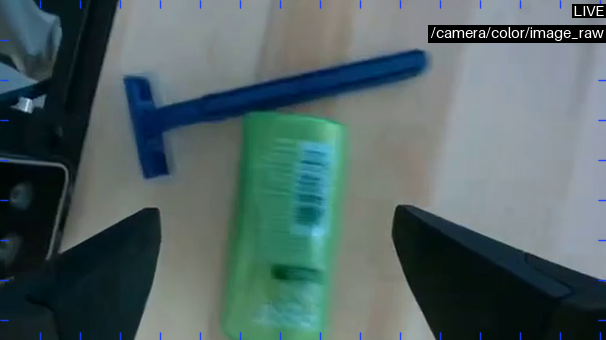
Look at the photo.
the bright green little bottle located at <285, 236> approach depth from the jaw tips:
1.0 centimeters
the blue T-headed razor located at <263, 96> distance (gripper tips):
5.4 centimeters
